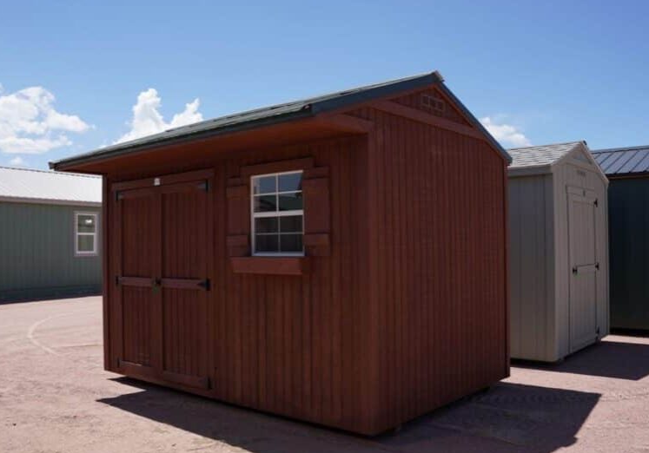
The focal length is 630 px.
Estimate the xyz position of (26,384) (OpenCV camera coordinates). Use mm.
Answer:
(-3452, 1826, 7200)

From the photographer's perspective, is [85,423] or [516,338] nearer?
[85,423]

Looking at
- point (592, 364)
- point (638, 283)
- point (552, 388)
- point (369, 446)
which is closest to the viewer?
point (369, 446)

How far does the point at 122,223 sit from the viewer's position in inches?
299

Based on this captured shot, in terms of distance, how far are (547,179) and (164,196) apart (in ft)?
16.0

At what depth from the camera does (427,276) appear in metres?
5.86

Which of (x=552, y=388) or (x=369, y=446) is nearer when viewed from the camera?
(x=369, y=446)

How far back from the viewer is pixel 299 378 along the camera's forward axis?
18.1ft

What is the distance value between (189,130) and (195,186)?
1.97ft

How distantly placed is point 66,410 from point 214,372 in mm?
1466

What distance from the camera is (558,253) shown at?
8300 mm

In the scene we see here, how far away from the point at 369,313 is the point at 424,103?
2150 millimetres

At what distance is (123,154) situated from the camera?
21.5 feet

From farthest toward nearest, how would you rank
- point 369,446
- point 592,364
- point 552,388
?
point 592,364 > point 552,388 > point 369,446

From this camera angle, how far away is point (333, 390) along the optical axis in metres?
5.28

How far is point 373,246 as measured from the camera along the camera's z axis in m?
5.10

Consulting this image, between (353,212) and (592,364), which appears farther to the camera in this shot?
(592,364)

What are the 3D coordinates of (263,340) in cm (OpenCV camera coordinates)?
(-57, 106, 582)

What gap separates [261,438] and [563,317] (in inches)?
197

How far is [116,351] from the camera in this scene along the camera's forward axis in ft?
24.9

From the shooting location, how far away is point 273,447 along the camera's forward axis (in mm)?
4950

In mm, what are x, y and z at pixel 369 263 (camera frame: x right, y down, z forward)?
(362, 297, 5070)

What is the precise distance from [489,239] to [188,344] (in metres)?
3.48
